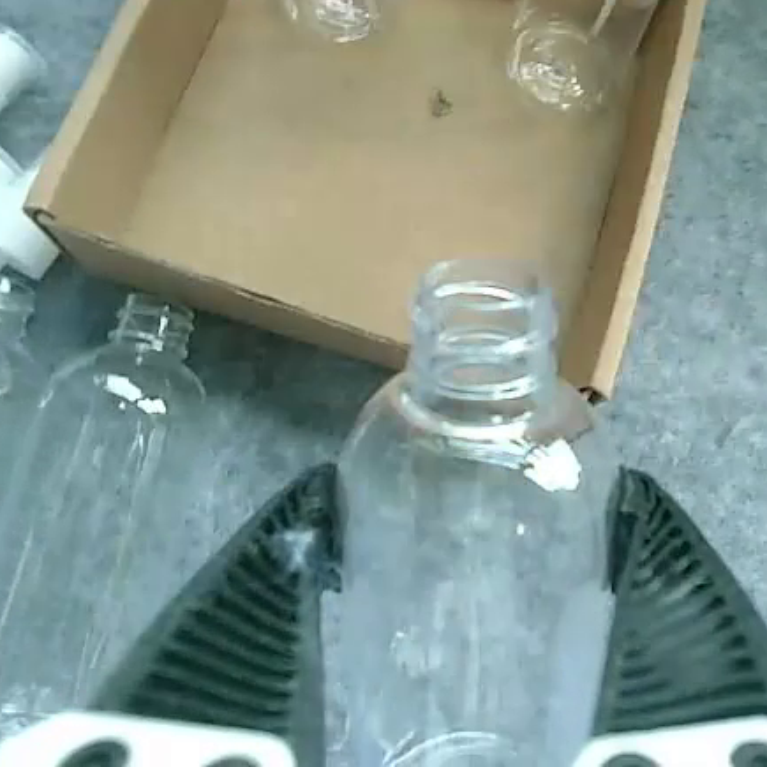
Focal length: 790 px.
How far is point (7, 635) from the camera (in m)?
0.204
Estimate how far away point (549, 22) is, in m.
0.280
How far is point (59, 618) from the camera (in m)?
0.207
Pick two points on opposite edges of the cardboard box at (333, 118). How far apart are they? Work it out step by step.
Real size ≈ 15.5 cm
Opposite edges: (91, 72), (664, 181)
Apparent size = sqrt((664 - 91)^2 + (181 - 72)^2) = 583 px
